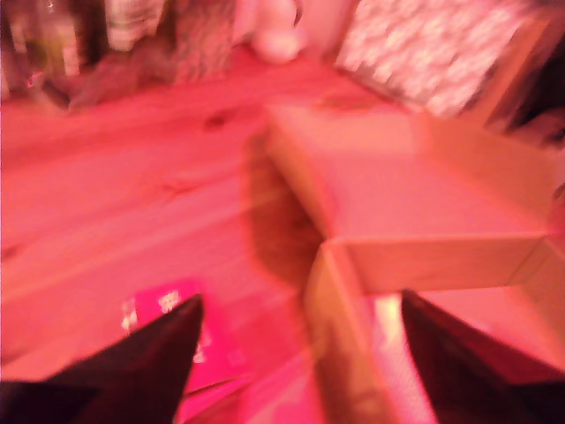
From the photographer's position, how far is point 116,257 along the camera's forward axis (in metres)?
0.326

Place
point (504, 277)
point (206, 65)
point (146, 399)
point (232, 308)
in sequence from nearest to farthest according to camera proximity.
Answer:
point (146, 399) → point (232, 308) → point (504, 277) → point (206, 65)

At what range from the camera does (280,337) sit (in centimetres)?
29.5

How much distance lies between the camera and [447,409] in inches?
3.80

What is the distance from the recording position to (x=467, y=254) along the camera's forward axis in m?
0.344

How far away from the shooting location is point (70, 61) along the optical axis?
0.469 m

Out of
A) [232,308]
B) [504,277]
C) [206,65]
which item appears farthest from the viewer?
[206,65]

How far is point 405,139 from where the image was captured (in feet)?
1.597

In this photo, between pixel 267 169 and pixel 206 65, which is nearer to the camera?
pixel 267 169

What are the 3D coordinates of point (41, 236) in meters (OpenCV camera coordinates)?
(-0.201, 0.017, 0.330)

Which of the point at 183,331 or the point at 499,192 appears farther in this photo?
the point at 499,192

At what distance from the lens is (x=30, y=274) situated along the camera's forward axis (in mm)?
300

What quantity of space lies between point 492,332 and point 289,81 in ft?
1.689

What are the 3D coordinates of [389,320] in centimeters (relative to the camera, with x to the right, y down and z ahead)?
(8.5, 8.5, 32.5)

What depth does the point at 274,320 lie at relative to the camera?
0.306 metres

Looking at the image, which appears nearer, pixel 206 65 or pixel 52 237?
pixel 52 237

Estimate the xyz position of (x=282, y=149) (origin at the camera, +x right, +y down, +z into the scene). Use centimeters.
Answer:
(-0.2, -7.0, 42.2)

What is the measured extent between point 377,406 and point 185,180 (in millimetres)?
295

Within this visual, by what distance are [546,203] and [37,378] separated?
0.427 meters

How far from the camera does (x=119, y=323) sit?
0.282 meters

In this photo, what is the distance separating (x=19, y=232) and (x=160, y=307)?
0.179 m

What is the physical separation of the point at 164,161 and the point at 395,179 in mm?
251

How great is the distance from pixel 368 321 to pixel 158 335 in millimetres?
248
